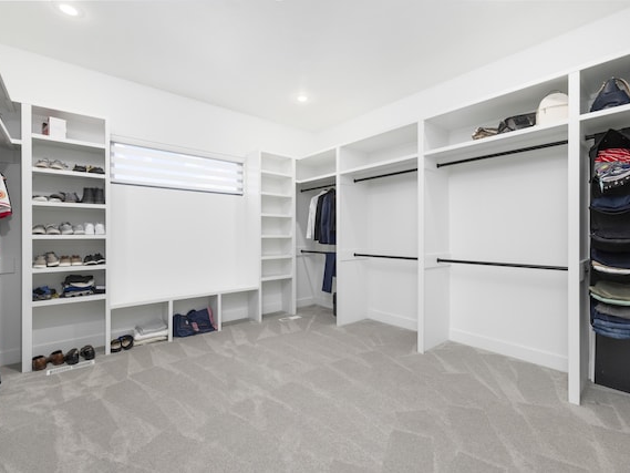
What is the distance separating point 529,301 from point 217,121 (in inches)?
160

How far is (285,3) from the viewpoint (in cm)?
228

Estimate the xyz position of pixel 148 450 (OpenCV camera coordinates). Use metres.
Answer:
(-0.88, 1.13, 1.70)

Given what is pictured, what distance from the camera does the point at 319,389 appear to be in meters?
2.31

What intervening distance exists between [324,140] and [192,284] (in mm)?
2914

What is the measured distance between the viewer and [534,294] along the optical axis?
2.70m

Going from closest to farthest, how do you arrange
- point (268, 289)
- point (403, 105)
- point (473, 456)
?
point (473, 456) < point (403, 105) < point (268, 289)

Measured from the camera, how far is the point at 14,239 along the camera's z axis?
2928 mm

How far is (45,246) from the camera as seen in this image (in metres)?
3.05

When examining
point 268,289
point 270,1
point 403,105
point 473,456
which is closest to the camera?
point 473,456

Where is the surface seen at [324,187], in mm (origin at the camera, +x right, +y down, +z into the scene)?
(160, -739, 4740)

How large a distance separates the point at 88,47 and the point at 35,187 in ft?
4.49

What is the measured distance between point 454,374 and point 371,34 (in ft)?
9.49

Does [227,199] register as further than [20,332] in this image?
Yes

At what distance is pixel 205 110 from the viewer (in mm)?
4017

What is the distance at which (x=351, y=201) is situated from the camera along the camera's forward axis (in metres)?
3.96

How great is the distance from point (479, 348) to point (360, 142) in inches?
101

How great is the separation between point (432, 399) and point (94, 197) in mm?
3387

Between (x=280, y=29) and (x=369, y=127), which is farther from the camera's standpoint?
(x=369, y=127)

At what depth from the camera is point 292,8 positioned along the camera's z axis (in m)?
2.33

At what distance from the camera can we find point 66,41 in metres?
2.80

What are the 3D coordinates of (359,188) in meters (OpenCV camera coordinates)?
(0.59, -0.62, 4.06)

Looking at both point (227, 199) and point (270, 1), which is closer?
point (270, 1)
